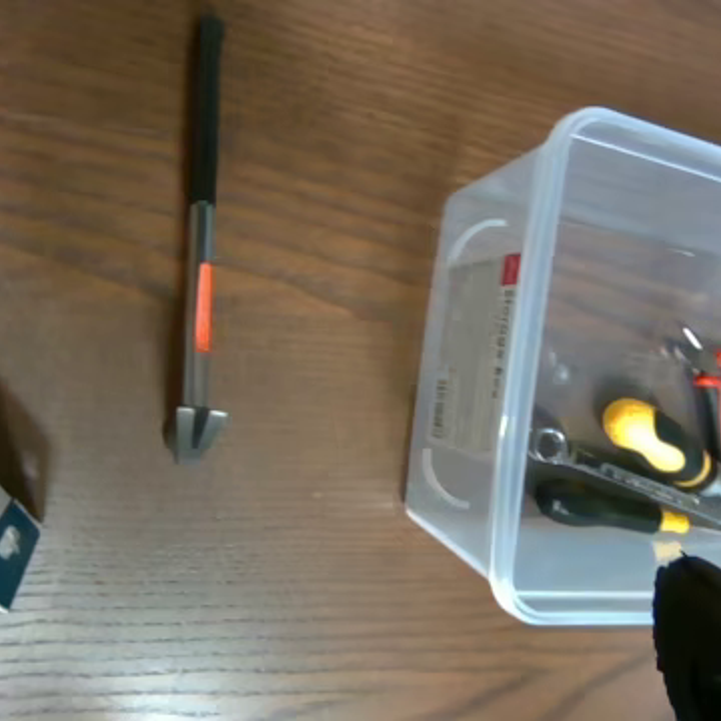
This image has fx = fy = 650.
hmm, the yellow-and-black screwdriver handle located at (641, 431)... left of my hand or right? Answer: right
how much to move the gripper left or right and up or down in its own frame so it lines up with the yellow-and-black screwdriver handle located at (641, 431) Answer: right: 16.0 cm and down: 10.8 cm
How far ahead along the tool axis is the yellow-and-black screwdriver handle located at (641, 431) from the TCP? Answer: approximately 21.5 cm
